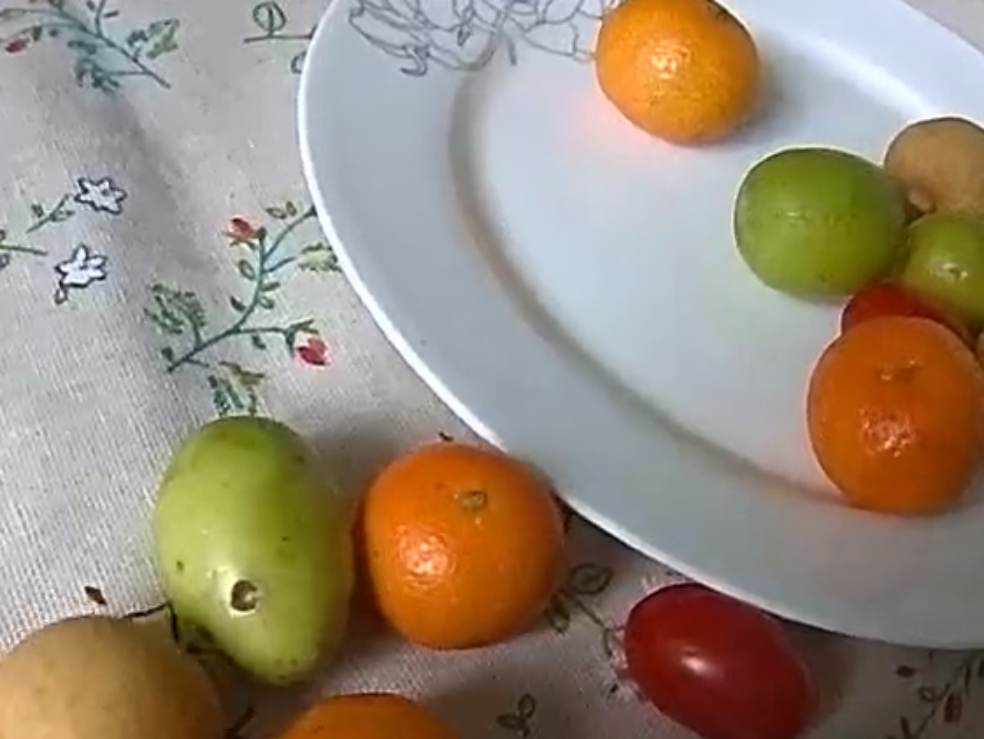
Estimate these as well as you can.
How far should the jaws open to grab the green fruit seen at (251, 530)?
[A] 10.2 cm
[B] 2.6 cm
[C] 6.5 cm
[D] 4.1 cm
B

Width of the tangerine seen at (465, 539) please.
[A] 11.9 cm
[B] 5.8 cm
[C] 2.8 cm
C

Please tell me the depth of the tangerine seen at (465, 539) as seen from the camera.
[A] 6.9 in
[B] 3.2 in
A

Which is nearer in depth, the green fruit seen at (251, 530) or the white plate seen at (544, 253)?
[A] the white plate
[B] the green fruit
B

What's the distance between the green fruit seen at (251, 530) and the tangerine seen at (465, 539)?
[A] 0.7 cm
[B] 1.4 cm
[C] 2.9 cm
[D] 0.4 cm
C

